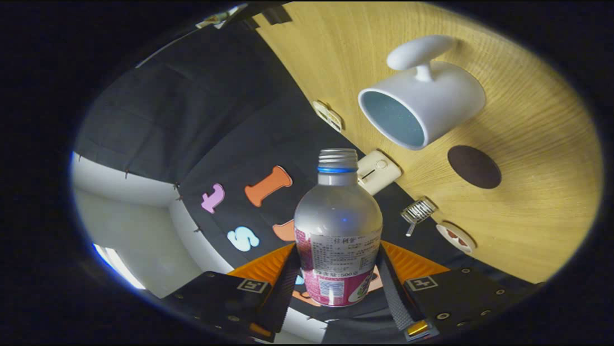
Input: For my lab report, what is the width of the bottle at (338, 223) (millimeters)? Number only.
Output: 57
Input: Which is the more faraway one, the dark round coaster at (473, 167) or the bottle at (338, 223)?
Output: dark round coaster
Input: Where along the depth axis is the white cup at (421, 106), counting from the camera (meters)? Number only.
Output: 0.083
